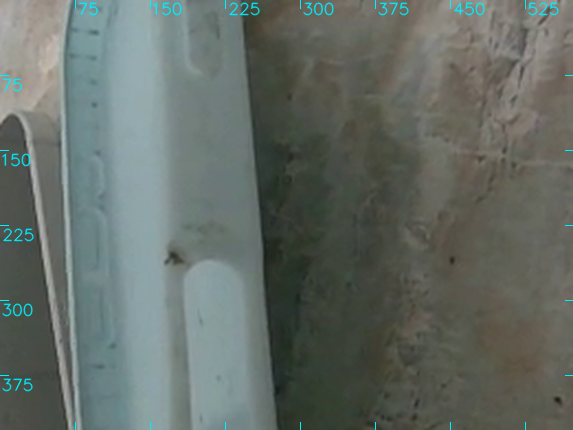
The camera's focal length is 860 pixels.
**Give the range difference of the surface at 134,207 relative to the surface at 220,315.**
0.065m

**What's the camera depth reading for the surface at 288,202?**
0.127m

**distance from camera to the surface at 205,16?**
0.098m

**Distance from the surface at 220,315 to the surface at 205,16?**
0.035m

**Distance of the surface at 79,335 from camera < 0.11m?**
No

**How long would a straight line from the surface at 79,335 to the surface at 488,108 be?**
0.087m

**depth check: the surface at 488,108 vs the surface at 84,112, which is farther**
The surface at 84,112

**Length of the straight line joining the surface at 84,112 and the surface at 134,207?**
0.028m

